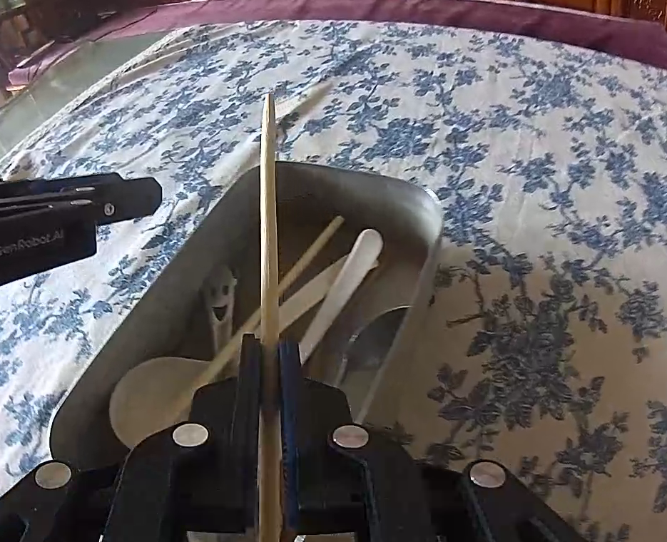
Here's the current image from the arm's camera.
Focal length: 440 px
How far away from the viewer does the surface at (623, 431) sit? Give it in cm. Estimated at 17.9 cm.
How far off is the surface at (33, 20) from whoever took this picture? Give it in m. 1.193 m from the camera.
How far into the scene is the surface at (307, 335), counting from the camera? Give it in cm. I'd say 22.2 cm.
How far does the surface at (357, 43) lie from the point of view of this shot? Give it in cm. It's roughly 50.0 cm from the lens.
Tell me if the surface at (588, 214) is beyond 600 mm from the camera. nope
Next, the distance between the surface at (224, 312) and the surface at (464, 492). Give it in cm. 18.4 cm or so.
